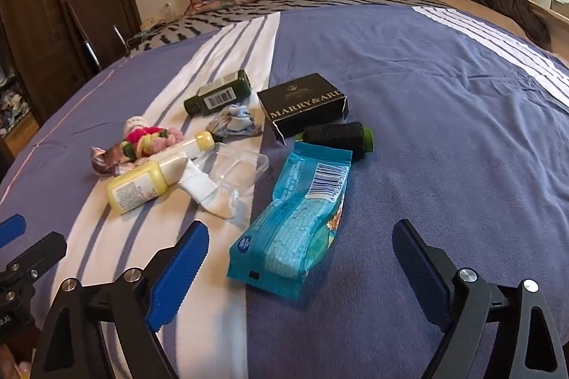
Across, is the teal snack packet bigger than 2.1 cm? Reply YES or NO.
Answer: YES
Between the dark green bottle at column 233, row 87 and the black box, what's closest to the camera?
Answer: black box
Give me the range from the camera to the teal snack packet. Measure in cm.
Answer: 11.1
